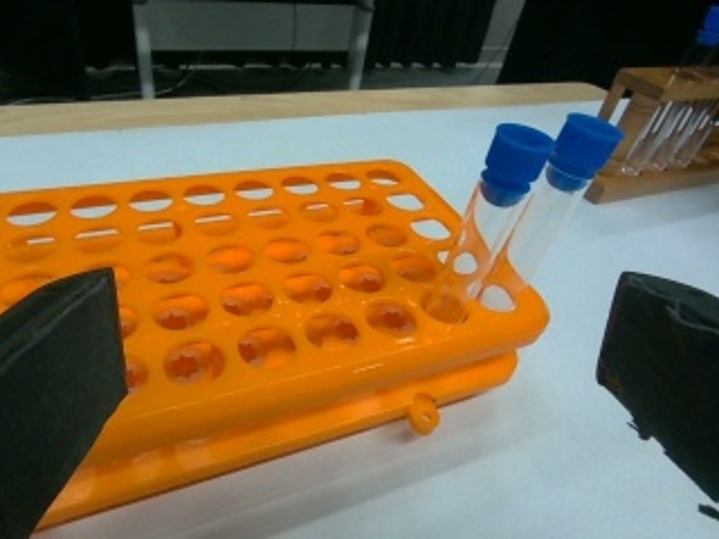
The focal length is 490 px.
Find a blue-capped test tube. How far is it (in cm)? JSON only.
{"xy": [522, 147], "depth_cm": 12.8}
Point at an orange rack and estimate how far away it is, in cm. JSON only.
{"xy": [272, 263], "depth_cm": 18.3}
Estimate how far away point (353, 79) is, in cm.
180.4
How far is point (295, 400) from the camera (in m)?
0.148
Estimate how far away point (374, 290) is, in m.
0.189
